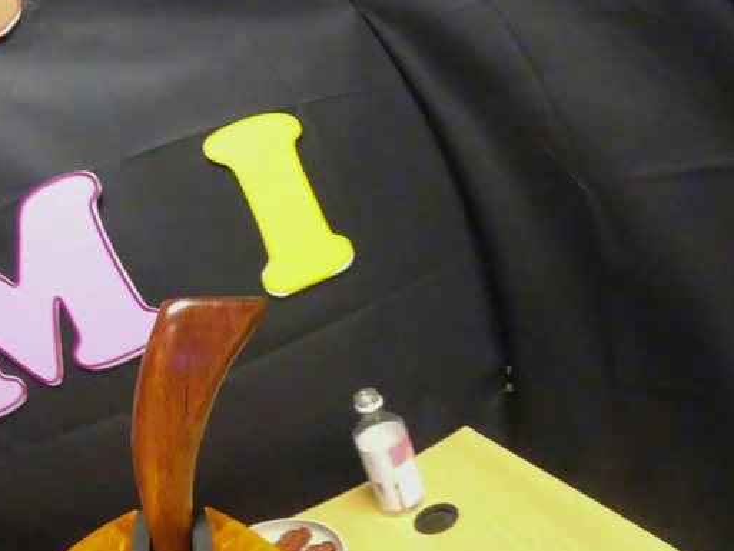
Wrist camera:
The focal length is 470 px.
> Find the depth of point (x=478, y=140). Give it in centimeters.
78.8 cm
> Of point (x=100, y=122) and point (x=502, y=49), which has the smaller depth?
point (x=100, y=122)
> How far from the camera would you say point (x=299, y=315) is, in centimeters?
68.6 cm
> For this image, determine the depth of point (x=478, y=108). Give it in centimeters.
76.4 cm
